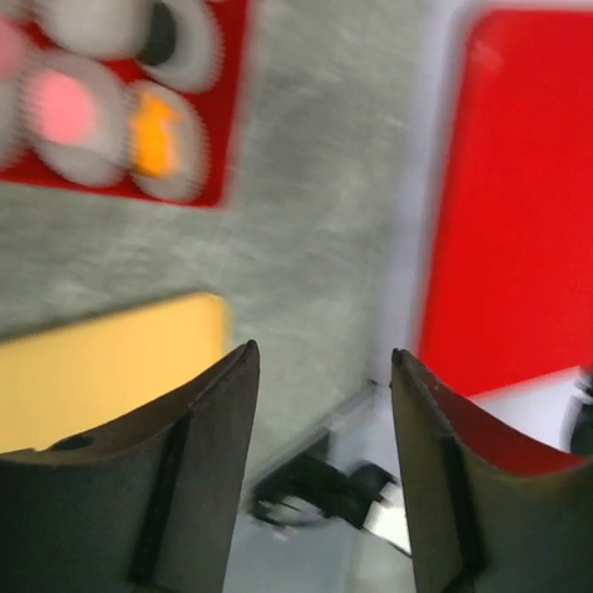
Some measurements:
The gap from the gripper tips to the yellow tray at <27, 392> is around 301 millimeters.
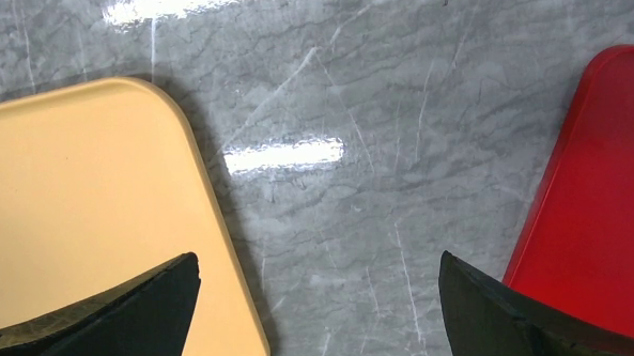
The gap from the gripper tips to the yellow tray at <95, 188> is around 183 millimeters.
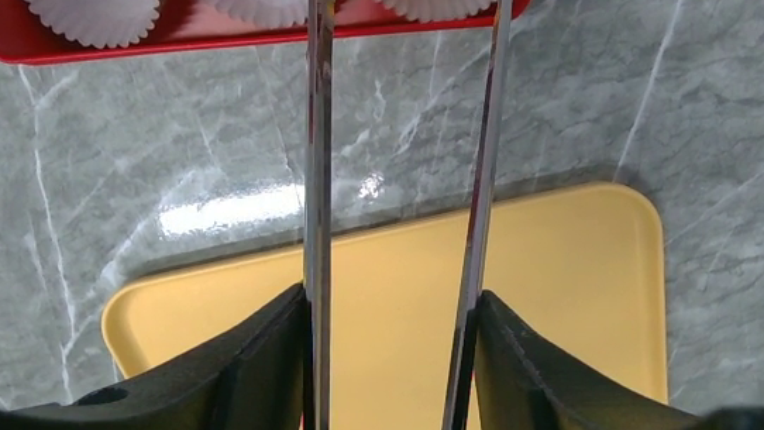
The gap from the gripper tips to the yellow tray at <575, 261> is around 180 millimeters.
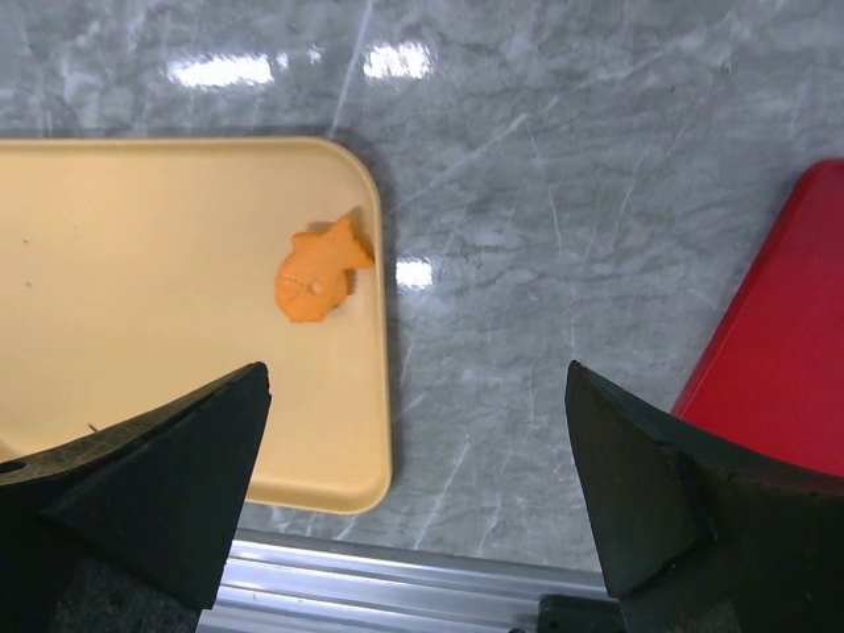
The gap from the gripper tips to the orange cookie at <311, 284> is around 131 millimeters.
